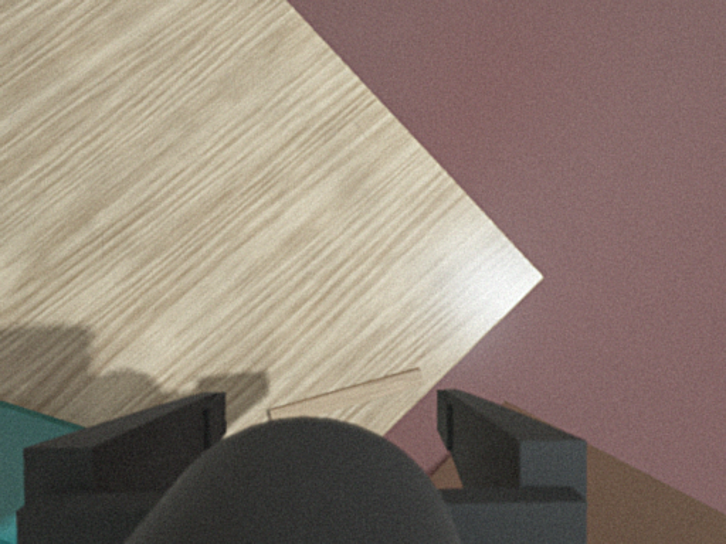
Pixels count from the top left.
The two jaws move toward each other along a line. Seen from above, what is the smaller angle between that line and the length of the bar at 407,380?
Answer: 14 deg
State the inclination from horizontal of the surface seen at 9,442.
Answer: 0 deg
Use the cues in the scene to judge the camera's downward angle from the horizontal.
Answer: 83 deg
